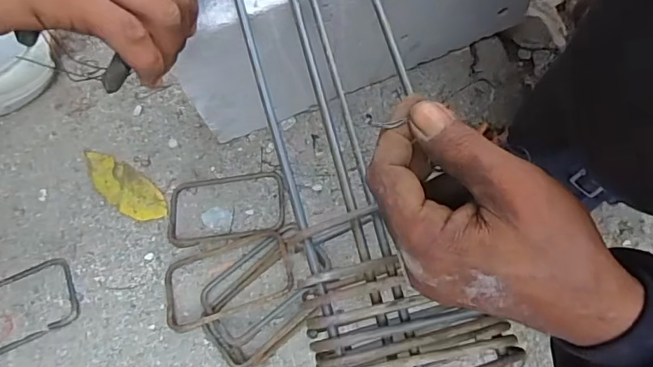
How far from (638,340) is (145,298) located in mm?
416

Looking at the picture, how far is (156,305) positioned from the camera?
47.7 centimetres

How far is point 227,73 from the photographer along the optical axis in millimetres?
416

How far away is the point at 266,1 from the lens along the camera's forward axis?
361 millimetres

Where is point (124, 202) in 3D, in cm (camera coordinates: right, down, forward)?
(-21.3, 1.9, 52.4)

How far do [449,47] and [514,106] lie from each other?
0.104 meters

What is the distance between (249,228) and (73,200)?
0.193 meters

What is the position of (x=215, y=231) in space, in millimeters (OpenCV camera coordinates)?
(-113, 49, 505)

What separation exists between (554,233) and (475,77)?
0.408 meters

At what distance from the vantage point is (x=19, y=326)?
47.5cm

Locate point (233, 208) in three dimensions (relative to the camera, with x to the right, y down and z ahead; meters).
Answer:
(-0.097, 0.026, 0.514)

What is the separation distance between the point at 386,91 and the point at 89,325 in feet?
1.272

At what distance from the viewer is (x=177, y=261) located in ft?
1.611

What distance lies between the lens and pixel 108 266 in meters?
0.495

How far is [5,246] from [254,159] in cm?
26.5

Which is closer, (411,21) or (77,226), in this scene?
(411,21)

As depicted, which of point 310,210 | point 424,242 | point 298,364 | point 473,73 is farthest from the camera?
point 473,73

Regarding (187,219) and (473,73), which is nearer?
(187,219)

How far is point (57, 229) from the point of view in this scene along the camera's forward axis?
1.698ft

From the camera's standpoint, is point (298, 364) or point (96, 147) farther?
point (96, 147)

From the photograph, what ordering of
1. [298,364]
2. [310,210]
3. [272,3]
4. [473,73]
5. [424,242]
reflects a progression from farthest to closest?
[473,73]
[310,210]
[298,364]
[272,3]
[424,242]

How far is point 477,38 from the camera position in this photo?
55.8cm

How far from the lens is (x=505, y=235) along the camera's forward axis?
19.8 cm
